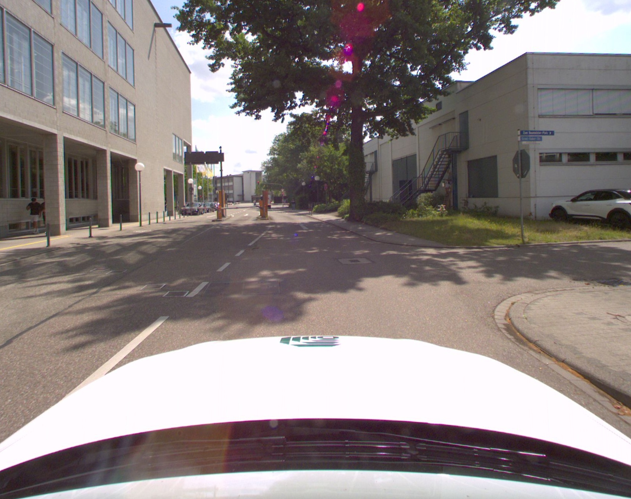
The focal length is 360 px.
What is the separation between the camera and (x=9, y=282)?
736 cm

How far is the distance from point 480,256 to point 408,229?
590 cm

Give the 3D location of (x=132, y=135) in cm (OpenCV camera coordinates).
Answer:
(-1399, -853, 2625)

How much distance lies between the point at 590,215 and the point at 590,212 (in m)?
0.11

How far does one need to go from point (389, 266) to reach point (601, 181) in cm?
1583

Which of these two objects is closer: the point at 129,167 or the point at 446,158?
the point at 446,158

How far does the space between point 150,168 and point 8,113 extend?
17.2m

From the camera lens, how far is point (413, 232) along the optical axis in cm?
1412

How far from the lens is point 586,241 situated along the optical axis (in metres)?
11.2

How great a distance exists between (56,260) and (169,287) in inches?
227

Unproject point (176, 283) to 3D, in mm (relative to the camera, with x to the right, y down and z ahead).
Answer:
(-2516, 592, 6555)

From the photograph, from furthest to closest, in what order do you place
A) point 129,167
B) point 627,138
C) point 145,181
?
point 145,181 > point 129,167 > point 627,138

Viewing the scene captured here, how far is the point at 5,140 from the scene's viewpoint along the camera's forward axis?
641 inches

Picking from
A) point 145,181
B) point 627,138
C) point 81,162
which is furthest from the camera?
point 145,181

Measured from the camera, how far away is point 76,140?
17.9m

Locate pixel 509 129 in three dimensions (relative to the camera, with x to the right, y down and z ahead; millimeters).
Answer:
(9828, -5997, 18035)

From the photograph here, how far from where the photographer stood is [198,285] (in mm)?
6507

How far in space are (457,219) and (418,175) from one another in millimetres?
10101

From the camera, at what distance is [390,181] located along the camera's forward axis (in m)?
36.0

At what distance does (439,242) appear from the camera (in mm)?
11412

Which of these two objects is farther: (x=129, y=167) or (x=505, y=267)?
(x=129, y=167)

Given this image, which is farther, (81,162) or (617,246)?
(81,162)

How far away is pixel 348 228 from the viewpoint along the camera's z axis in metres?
17.1
